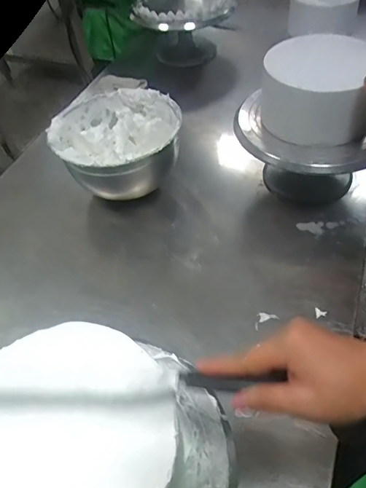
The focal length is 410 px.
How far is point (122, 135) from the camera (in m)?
0.733
